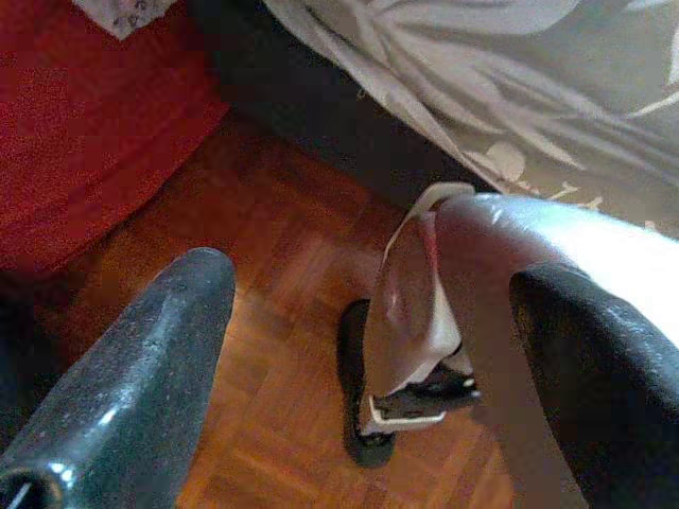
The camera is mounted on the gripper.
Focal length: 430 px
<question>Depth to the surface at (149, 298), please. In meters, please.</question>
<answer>Approx. 0.071 m</answer>
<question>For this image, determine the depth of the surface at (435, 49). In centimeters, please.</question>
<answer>Approx. 24.6 cm</answer>
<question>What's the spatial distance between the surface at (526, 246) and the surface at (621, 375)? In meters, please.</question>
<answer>Approx. 0.066 m</answer>
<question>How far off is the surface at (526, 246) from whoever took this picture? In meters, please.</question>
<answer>Approx. 0.125 m</answer>
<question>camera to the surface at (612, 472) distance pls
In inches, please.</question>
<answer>Approx. 2.5 in</answer>
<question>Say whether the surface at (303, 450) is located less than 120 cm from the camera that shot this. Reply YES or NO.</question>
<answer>YES</answer>
